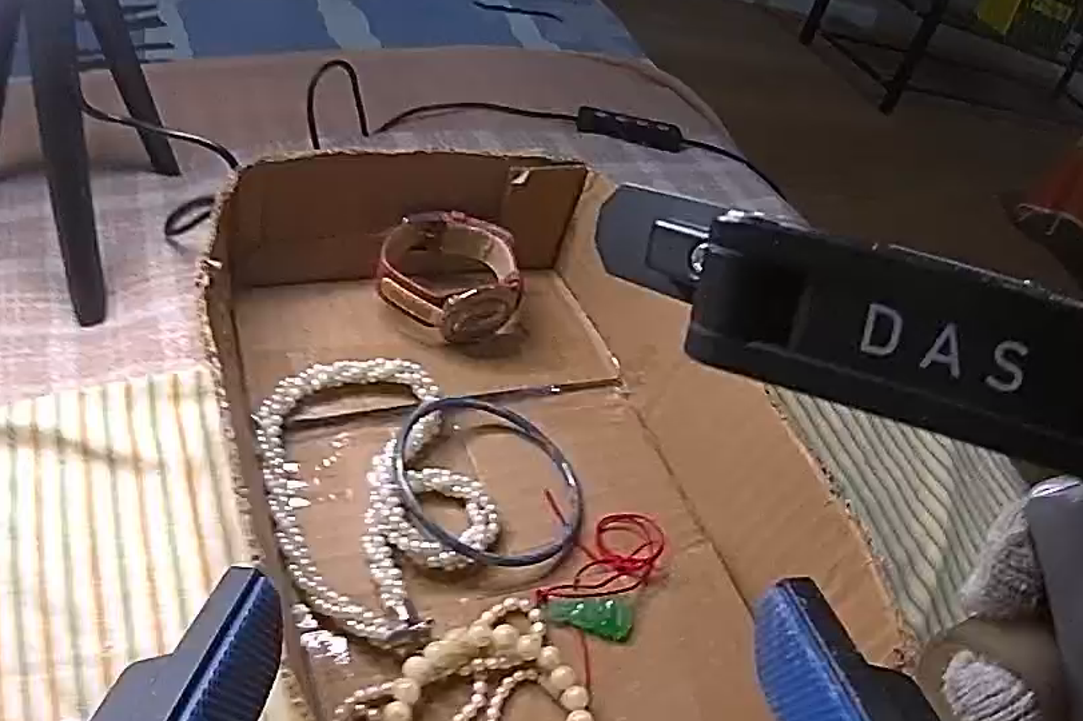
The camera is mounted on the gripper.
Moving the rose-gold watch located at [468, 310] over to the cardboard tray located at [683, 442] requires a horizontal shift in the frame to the right.
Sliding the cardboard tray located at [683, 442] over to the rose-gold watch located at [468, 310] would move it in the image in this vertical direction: up.
